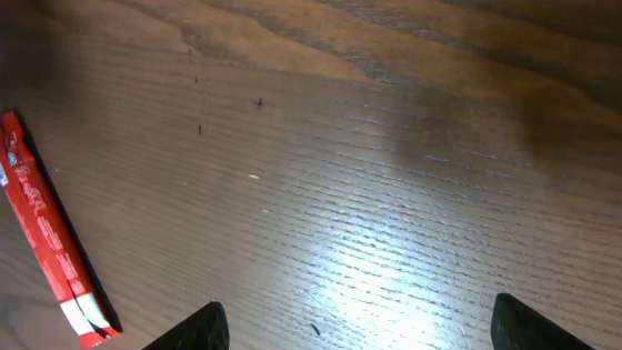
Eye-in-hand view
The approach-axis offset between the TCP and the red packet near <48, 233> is 123 mm.
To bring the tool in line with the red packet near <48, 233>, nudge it left.
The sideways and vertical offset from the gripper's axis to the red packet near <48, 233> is 193 mm to the left and 43 mm down.
